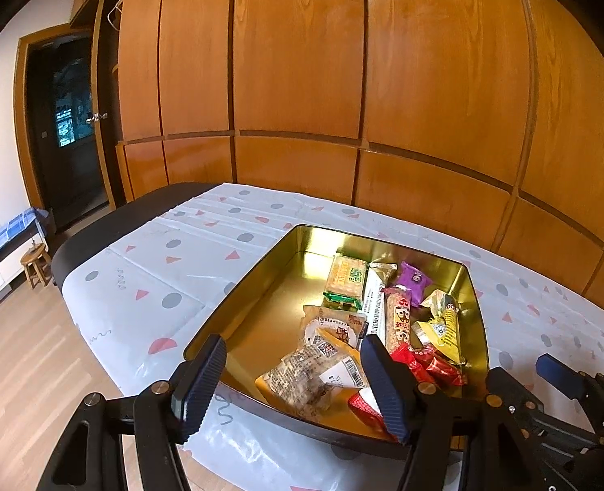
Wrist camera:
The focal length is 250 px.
the tabletop seen at (143, 279) depth value: 34.9 centimetres
nearer item, the spot at pixel (423, 82) vs the spot at pixel (366, 440): The spot at pixel (366, 440)
